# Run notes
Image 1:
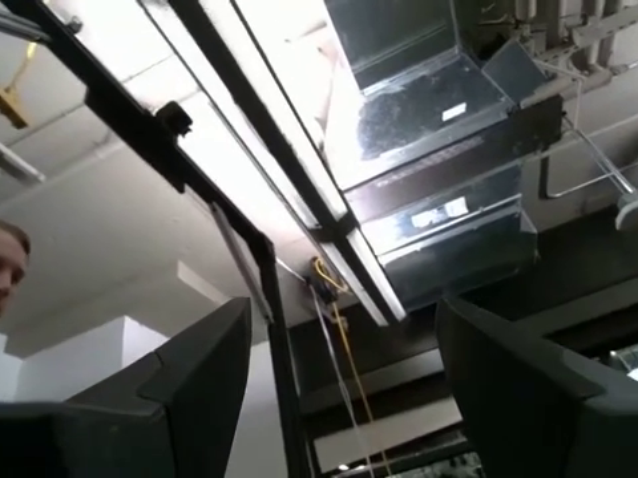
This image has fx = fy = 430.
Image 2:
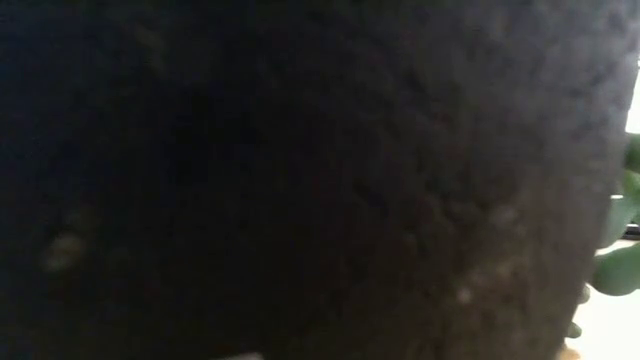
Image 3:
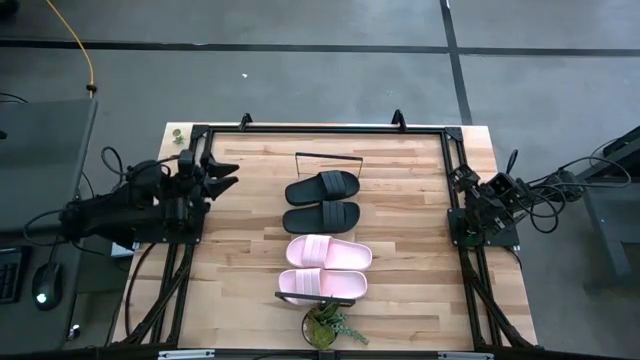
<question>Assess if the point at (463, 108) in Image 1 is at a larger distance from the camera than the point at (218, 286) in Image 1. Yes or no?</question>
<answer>no</answer>
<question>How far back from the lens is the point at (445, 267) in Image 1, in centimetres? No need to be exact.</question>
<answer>348</answer>
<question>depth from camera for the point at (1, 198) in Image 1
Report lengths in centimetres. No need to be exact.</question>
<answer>245</answer>
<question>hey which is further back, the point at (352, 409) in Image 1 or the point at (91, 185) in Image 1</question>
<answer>point at (352, 409) in Image 1</answer>
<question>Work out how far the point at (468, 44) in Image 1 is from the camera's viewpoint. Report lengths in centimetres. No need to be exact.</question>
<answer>164</answer>
